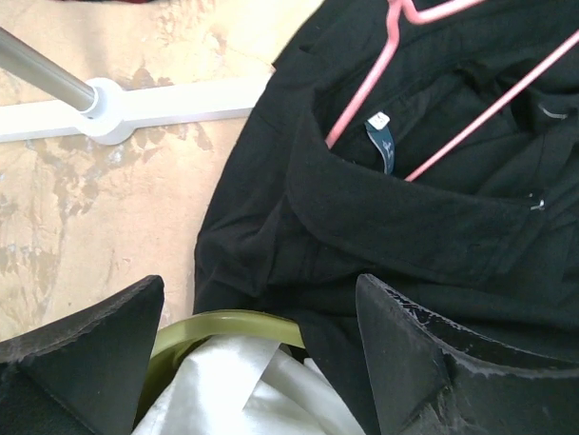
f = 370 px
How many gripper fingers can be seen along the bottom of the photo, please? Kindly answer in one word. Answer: Two
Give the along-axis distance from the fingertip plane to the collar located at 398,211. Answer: 3.0 cm.
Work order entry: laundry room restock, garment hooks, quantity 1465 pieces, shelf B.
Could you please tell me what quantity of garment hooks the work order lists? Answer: 1465 pieces
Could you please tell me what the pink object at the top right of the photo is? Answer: It appears to be a thin pink clothes hanger.
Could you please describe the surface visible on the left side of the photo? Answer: It is a beige or tan surface with uneven brownish and greyish patches.
